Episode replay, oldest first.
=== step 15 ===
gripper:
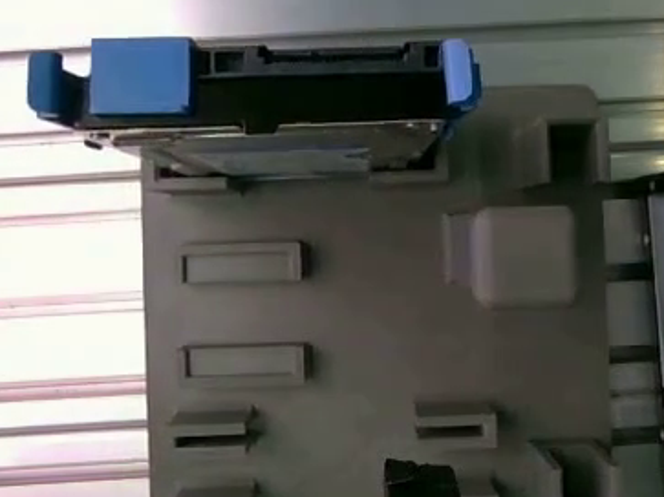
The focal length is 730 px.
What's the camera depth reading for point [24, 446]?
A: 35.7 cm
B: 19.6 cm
A
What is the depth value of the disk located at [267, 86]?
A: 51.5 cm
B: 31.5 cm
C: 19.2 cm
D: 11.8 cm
C
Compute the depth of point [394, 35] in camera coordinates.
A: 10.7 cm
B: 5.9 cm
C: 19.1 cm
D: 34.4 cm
D
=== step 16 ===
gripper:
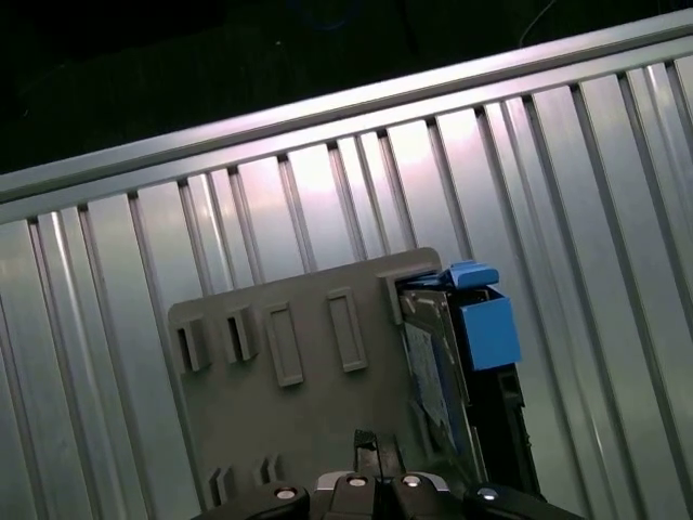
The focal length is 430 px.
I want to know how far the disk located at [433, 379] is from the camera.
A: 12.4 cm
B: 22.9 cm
B
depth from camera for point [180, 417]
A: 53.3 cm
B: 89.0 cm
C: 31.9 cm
C
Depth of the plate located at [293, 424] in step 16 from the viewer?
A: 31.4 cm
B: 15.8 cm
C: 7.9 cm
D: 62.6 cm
A
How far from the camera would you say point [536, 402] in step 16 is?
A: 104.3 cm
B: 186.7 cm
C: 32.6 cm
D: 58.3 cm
C
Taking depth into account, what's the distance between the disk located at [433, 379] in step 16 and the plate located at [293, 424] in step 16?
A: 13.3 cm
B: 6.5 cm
A
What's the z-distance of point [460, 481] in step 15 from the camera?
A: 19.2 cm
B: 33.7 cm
B
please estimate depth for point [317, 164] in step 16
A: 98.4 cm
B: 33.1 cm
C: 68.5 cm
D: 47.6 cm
B
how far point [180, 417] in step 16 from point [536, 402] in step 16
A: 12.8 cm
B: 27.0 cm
B
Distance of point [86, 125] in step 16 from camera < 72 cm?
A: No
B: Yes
A
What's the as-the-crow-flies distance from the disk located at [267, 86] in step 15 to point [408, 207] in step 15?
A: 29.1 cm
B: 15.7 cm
B
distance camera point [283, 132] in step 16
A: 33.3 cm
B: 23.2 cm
A
